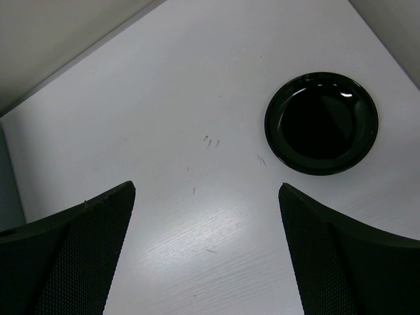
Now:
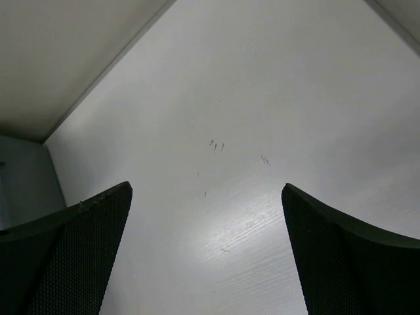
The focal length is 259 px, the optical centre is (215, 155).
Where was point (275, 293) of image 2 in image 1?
[261, 296]
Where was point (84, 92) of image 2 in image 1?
[58, 70]
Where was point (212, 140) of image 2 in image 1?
[207, 136]
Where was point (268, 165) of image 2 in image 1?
[264, 166]
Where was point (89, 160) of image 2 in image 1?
[56, 145]
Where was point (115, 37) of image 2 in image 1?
[106, 15]
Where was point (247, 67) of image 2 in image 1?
[249, 67]
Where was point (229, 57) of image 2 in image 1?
[231, 55]
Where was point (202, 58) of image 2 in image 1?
[202, 52]
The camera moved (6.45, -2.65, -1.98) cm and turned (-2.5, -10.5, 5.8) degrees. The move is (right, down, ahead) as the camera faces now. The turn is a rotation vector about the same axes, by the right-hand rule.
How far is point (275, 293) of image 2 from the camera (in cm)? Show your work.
Same point in image 1: (261, 296)
Lens distortion: small
Corrected for the turn = (261, 296) rotated by (2.5, 10.5, -5.8) degrees = (325, 281)
Shift in x = 325 - 275 = 50 px
Pixels from centre = 325 - 215 = 110 px
Depth = (focal length × move right - pixels from centre × move ahead) / shift = (259 × 6.45 - 110 × (-1.98)) / 50 = (1670.55 - (-217.8)) / 50 = 1888.35 / 50 = 37.8 cm
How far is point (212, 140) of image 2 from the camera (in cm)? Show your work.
Same point in image 1: (207, 136)
Lens distortion: small
Corrected for the turn = (207, 136) rotated by (2.5, 10.5, -5.8) degrees = (252, 123)
Shift in x = 252 - 212 = 40 px
Pixels from centre = 252 - 215 = 37 px
Depth = (focal length × move right - pixels from centre × move ahead) / shift = (259 × 6.45 - 37 × (-1.98)) / 40 = (1670.55 - (-73.26)) / 40 = 1743.81 / 40 = 43.6 cm
